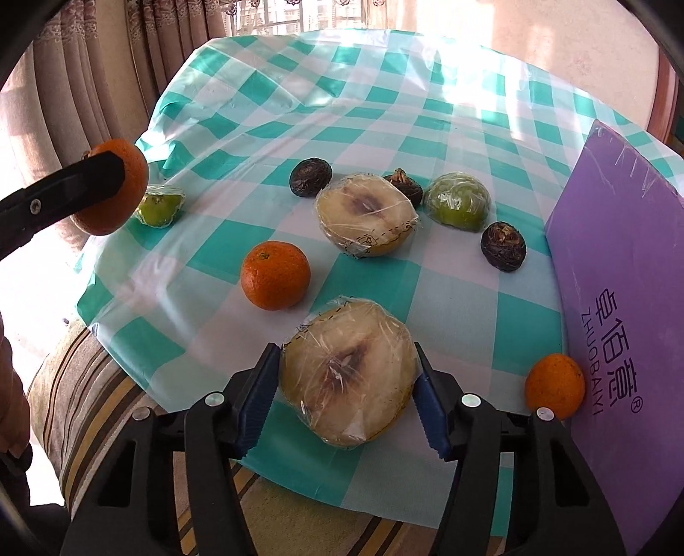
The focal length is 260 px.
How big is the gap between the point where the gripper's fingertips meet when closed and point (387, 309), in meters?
0.039

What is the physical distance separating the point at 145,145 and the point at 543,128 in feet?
2.343

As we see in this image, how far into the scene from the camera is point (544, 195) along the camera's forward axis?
229 millimetres

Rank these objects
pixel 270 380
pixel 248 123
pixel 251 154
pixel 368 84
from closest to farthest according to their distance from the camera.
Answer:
pixel 270 380 → pixel 251 154 → pixel 248 123 → pixel 368 84

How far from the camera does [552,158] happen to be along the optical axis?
30.2cm

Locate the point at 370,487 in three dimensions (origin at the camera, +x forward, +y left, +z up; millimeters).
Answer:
(88, -12, -88)

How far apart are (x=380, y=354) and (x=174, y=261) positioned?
18.2 cm

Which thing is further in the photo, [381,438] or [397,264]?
[397,264]

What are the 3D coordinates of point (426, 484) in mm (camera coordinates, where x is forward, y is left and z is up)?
(88, -37, -89)

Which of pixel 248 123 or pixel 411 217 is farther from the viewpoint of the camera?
pixel 248 123

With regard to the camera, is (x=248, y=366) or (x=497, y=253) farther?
(x=497, y=253)

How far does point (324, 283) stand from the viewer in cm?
16.5

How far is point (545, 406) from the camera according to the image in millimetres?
89

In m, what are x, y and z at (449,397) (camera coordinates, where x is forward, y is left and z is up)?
(0.078, -0.036, -0.038)

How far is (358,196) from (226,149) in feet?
0.796

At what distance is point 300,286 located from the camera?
14.3 cm

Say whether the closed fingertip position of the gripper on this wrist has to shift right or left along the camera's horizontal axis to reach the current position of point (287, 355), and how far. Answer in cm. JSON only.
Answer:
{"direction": "left", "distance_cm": 2.5}

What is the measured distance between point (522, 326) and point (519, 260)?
46 millimetres

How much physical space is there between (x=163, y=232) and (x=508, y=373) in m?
0.299

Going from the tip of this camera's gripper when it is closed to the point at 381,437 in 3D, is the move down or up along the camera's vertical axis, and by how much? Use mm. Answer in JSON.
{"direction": "down", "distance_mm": 34}

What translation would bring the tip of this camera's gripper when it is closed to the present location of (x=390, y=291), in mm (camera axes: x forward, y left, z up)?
(30, -27, 32)

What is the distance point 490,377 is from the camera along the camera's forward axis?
0.401 feet

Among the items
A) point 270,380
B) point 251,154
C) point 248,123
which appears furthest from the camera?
point 248,123

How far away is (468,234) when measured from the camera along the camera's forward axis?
0.615 ft

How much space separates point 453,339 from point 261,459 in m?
0.117

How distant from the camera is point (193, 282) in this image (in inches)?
6.70

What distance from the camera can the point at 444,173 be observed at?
243 millimetres
